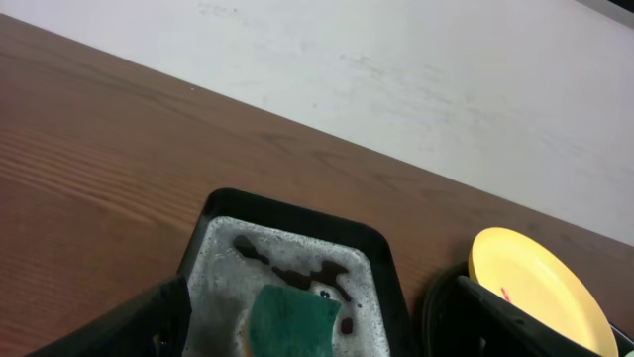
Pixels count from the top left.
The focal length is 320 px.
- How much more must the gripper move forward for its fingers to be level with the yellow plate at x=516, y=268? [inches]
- Measured along the approach axis, the fingertips are short of the yellow plate at x=516, y=268 by 10.1 in.
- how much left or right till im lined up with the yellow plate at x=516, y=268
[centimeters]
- The left-right offset of the yellow plate at x=516, y=268 with respect to the end effector is 26.0 cm right.
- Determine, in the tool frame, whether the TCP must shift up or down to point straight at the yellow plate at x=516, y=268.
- In the gripper frame, the vertical direction toward the yellow plate at x=516, y=268 is down.
